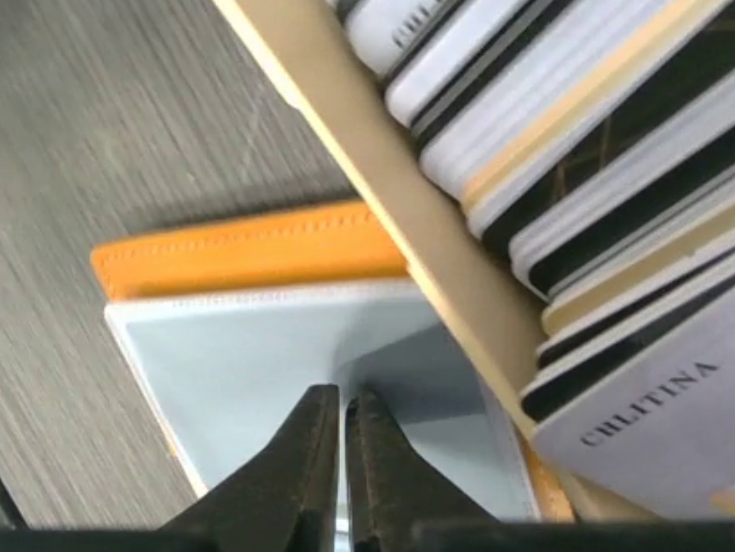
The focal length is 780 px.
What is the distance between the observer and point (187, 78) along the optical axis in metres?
0.165

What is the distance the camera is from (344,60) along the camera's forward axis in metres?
0.107

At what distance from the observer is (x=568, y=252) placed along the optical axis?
0.313ft

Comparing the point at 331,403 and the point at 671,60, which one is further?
the point at 331,403

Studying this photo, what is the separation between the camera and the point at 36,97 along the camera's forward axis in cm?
19.3

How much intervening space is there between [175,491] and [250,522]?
14.6 centimetres

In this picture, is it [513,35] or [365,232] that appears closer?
[513,35]

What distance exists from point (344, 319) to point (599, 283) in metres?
0.065

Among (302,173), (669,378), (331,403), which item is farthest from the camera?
(302,173)

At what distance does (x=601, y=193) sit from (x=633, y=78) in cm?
1.3

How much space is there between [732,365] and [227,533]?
0.053 metres

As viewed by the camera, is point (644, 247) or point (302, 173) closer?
point (644, 247)

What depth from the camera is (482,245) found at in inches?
4.10

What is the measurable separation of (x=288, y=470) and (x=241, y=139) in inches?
3.35

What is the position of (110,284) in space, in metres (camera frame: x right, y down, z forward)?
(-0.062, 0.002, 0.186)

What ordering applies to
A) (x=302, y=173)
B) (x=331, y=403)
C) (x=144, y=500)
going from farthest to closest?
(x=144, y=500) > (x=302, y=173) > (x=331, y=403)

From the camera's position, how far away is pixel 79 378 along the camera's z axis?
0.222 metres

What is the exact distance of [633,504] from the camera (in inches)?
3.69

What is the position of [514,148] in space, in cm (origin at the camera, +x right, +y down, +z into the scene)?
(1.8, -1.6, 9.8)

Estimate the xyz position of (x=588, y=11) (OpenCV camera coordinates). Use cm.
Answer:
(2.5, -3.0, 8.9)

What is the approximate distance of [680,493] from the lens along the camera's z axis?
9.1 cm

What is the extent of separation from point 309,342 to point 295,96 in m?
0.066

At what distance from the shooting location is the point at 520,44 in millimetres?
94
